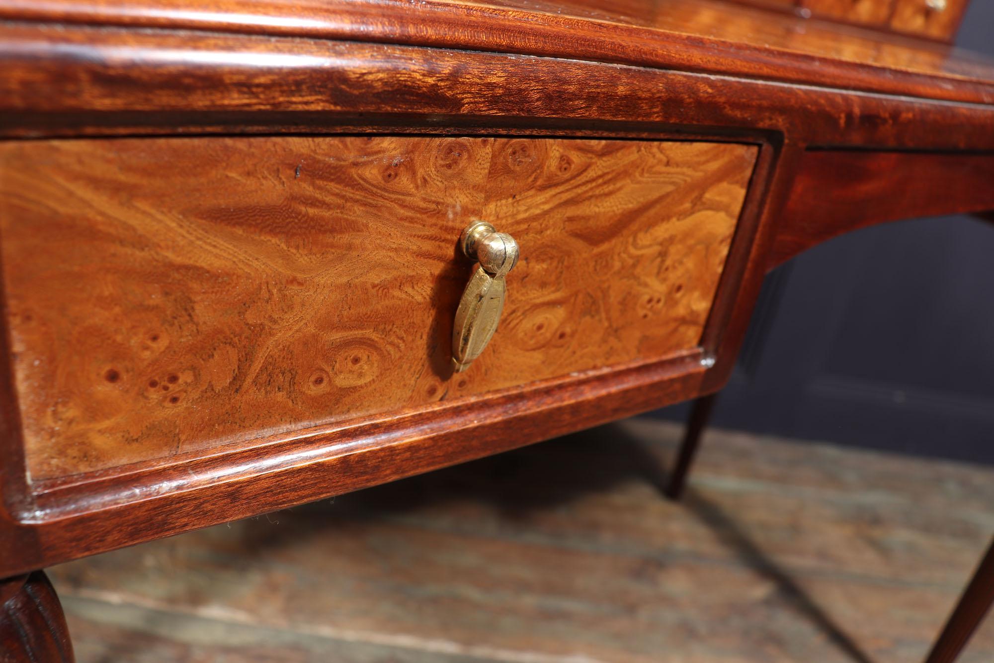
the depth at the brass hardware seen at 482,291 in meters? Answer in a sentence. The camera is 0.38m from the brass hardware seen at 482,291.
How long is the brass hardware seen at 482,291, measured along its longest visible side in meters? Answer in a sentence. It's about 0.05m long.
